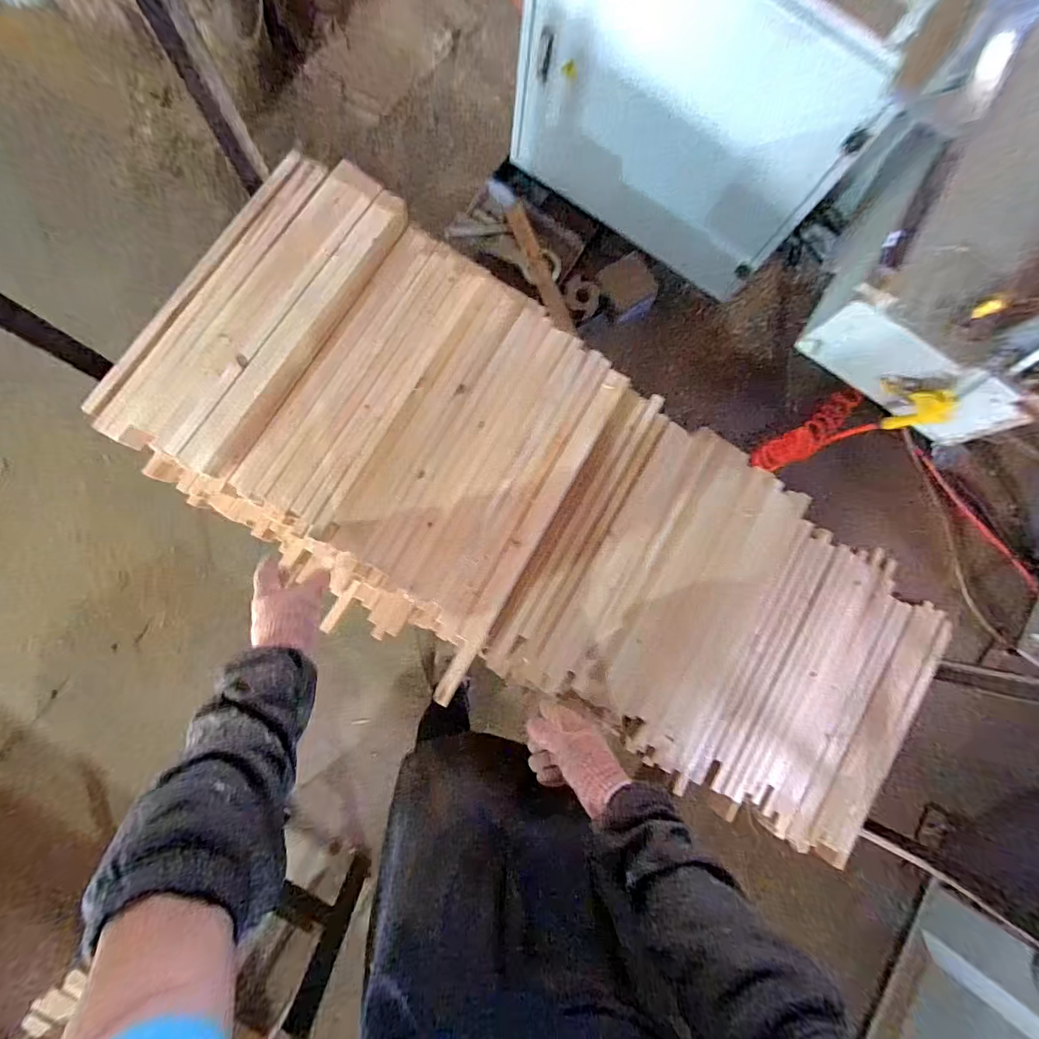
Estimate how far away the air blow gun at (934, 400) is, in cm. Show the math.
Edge pixels: (882, 384), (989, 375)
Real span: about 18.6 cm
Apparent span = sqrt((989 - 882)^2 + (384 - 375)^2) = 107 px
Focal length: about 460 px
Distance from the camera = focal length * real span / apparent span = 460 * 18.6 / 107 = 80.0 cm
